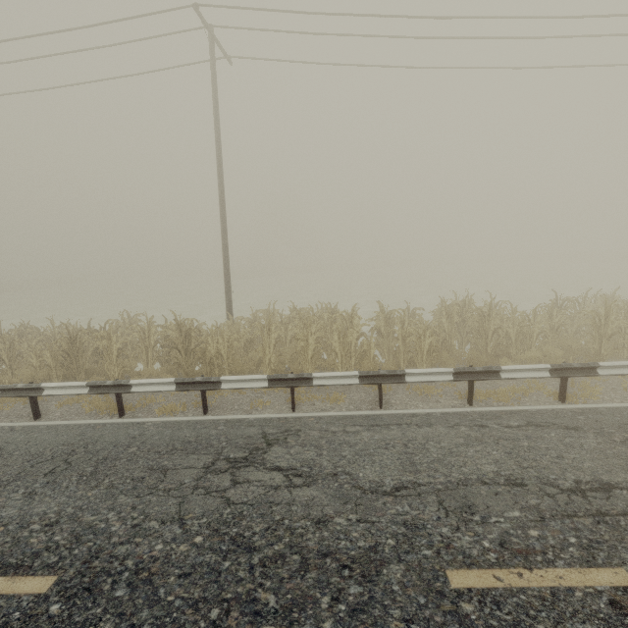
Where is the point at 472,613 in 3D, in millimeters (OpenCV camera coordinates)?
(1432, 2709, 2838)

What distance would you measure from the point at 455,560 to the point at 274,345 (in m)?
6.93

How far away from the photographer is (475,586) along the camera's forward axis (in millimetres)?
3062

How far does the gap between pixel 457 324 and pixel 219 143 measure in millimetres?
11517

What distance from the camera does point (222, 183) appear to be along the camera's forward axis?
12.6 meters

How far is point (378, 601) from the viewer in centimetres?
297

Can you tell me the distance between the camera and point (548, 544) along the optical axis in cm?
346

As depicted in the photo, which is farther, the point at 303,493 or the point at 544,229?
the point at 544,229

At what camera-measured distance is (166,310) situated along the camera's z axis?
91.4 feet

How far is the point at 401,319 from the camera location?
9.55 meters

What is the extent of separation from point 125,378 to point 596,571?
11.1m

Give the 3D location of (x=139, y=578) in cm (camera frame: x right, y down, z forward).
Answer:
(-183, 278, 330)

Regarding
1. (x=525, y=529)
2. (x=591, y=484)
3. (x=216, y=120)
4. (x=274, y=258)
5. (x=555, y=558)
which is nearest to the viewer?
(x=555, y=558)

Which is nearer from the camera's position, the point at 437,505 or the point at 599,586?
the point at 599,586

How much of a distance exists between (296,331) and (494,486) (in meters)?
6.50

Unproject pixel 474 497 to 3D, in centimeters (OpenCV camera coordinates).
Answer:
(213, 243, 417)

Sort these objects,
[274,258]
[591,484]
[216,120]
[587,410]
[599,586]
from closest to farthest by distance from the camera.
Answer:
[599,586] < [591,484] < [587,410] < [216,120] < [274,258]

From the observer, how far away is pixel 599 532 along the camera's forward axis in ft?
11.7

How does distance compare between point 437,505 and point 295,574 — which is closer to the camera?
point 295,574

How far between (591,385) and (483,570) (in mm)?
7045

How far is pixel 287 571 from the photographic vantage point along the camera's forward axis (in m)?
3.29

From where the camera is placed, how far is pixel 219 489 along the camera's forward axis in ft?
14.9
